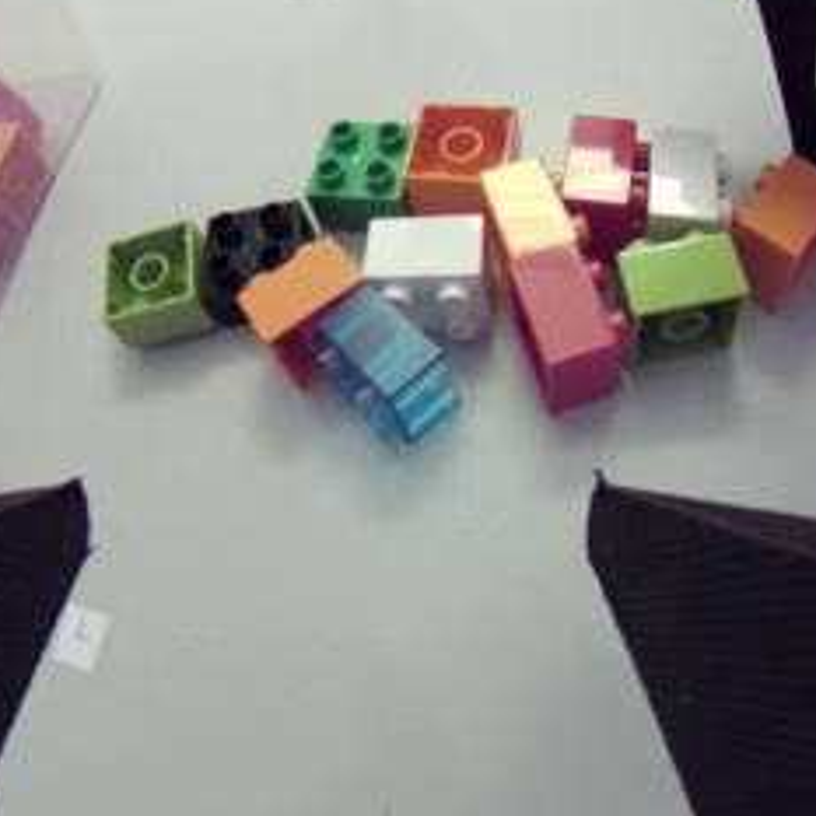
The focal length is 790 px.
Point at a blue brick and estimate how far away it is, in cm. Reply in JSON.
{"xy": [379, 355], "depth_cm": 20.0}
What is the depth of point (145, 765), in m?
0.187
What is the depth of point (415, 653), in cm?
18.7
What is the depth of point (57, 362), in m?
0.266
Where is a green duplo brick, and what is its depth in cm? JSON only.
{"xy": [152, 264], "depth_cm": 25.1}
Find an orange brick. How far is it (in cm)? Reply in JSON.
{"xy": [464, 134], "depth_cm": 24.2}
